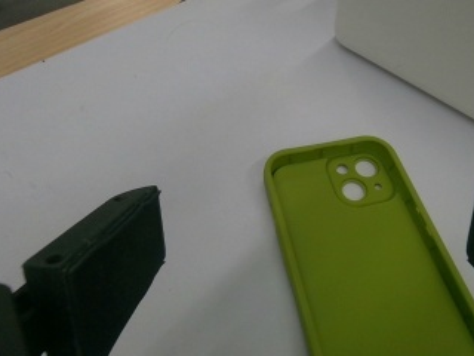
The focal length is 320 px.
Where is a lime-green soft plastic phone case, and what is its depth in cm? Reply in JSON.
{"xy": [387, 304], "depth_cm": 14.7}
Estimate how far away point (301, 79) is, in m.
0.23
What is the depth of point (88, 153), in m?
0.19
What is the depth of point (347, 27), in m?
0.23
